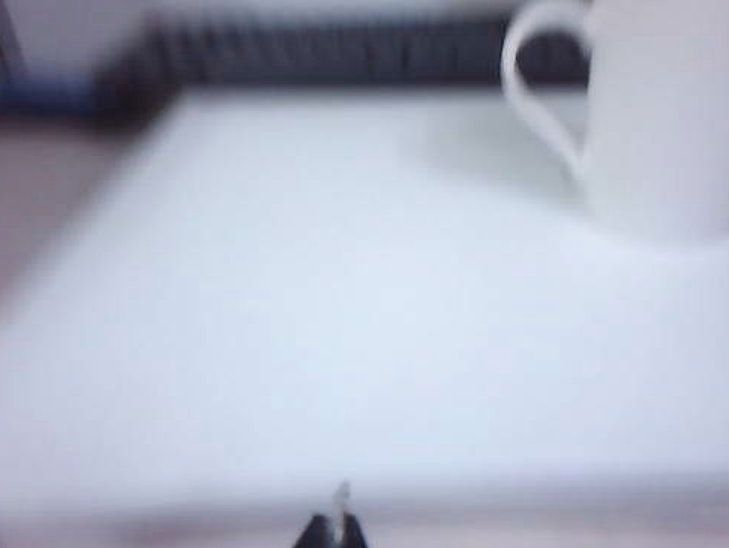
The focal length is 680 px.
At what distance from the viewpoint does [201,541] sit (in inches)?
8.98

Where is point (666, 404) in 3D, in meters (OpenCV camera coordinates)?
(0.103, 0.044, 0.227)

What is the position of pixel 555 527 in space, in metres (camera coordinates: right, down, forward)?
(0.063, 0.084, 0.223)

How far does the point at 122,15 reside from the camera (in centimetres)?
60.0

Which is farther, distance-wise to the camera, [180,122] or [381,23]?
[381,23]

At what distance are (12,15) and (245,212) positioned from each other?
40.7 centimetres

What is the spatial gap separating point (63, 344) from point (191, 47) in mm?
310

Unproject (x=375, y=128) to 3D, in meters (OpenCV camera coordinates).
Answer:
(0.007, -0.092, 0.429)

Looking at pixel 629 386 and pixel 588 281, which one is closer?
pixel 629 386

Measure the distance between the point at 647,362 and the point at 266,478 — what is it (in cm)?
14.0

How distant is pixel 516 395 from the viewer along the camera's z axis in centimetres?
23.5

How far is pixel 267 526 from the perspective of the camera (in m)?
0.23

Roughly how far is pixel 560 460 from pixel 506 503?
0.082 ft

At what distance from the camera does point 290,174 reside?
0.38m

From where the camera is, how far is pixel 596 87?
29.2 centimetres

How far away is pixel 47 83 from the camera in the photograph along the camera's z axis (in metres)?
0.57

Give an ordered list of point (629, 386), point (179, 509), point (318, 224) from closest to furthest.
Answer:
point (179, 509) < point (629, 386) < point (318, 224)

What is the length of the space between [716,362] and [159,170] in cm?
30.2

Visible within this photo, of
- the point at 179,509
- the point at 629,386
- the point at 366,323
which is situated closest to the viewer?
the point at 179,509

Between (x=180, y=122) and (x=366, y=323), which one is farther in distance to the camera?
(x=180, y=122)

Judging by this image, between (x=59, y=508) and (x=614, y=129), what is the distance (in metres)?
0.25

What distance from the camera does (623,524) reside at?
22.2 cm

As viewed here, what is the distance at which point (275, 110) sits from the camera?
0.46 m
